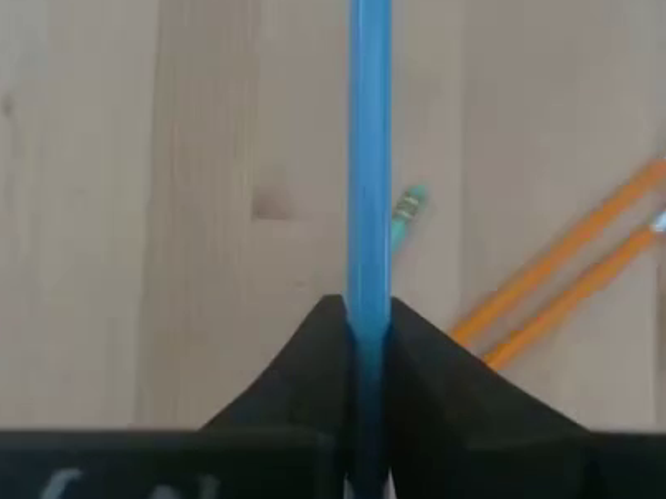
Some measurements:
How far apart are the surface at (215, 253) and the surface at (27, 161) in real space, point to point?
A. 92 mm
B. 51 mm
A
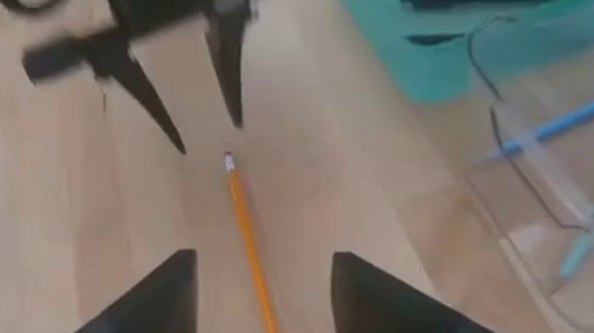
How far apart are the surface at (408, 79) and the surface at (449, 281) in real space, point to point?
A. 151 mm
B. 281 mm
A
